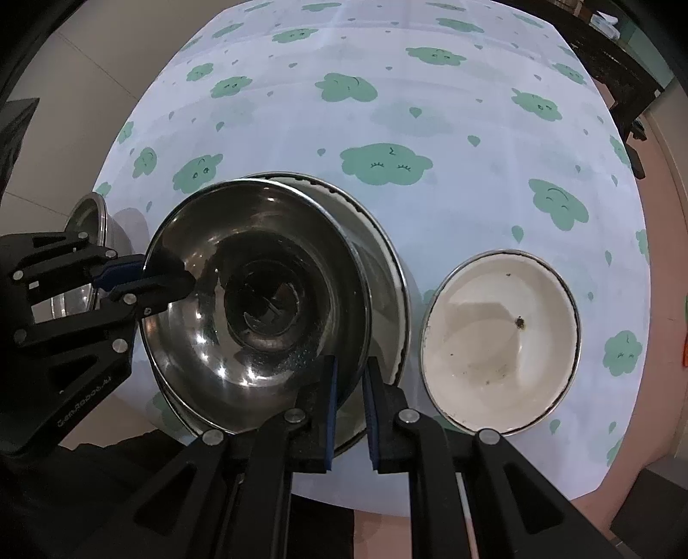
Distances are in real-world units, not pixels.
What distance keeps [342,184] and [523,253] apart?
0.140 meters

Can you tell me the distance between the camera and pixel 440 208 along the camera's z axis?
18.1 centimetres

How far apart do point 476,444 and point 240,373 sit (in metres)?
0.129

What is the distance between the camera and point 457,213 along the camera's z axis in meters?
0.179

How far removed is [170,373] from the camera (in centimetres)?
12.7

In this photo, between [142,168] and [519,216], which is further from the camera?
[142,168]

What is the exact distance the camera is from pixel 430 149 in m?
0.187

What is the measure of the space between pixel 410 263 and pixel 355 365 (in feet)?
0.308

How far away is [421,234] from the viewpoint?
0.596 ft

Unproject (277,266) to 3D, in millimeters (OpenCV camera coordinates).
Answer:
(-39, -17, 146)

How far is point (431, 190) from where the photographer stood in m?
0.184

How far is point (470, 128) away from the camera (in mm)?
183

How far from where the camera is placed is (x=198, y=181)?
0.717 ft

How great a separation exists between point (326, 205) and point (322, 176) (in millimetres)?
91

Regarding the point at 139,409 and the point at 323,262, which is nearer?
the point at 323,262

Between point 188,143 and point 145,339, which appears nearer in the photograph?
point 145,339

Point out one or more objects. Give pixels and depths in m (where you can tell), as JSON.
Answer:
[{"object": "shiny steel bowl", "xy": [258, 301], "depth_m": 0.154}, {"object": "white enamel bowl", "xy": [499, 340], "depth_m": 0.165}, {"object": "dark sleeve", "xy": [108, 473]}]

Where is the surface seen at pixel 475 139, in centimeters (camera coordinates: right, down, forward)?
(11.2, -13.6, 18.1)
